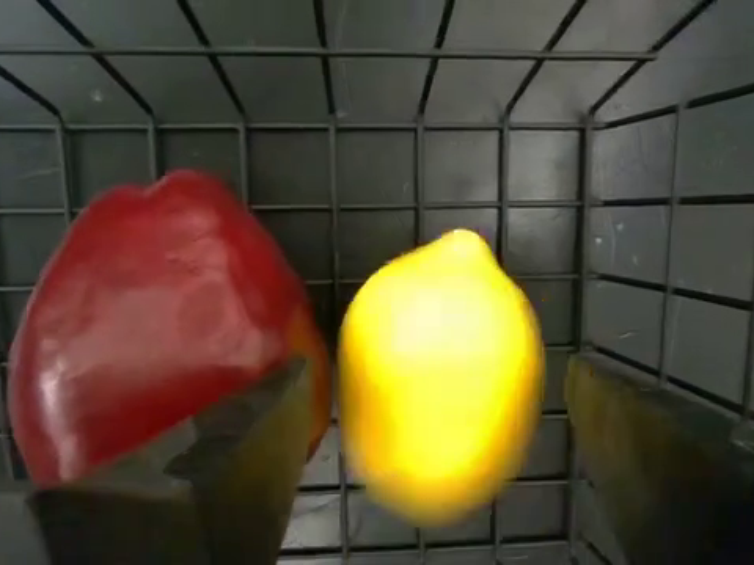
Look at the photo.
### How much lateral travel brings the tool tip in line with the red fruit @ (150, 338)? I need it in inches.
Maybe 2.4 in to the left.

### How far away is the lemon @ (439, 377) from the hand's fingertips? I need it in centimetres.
The lemon @ (439, 377) is 0.2 cm away.

